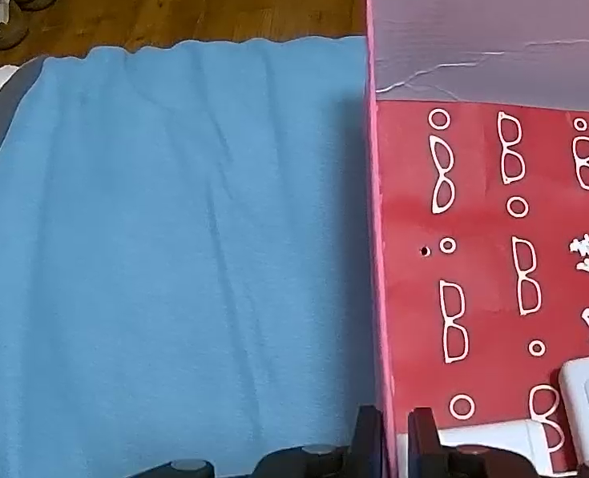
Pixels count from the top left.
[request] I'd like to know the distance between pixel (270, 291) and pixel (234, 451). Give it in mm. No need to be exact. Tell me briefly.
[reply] 71 mm
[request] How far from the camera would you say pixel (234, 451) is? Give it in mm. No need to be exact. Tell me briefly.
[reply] Approximately 223 mm.
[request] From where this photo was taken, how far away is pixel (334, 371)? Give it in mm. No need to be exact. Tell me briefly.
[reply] About 237 mm.
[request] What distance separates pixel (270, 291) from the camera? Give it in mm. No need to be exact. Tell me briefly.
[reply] It's 260 mm away.
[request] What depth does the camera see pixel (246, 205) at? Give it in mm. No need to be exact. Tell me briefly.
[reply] Pixel (246, 205) sits about 286 mm away.
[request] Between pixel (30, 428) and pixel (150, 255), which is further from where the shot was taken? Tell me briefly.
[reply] Pixel (150, 255).
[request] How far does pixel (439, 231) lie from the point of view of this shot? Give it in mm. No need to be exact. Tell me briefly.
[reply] Depth: 247 mm.
